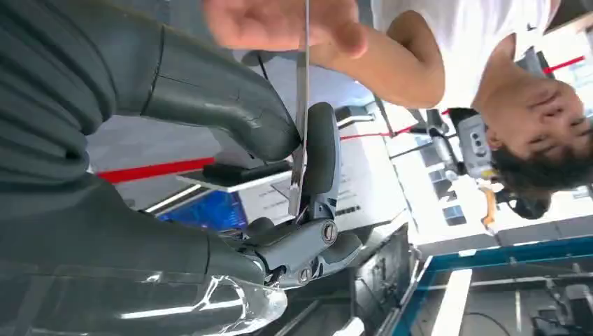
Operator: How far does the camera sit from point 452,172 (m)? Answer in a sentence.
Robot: Its depth is about 1.88 meters.
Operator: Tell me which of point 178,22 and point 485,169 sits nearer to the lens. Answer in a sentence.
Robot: The nearer one is point 178,22.
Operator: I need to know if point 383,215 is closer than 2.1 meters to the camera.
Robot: No.
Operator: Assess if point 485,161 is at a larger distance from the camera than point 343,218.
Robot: No.
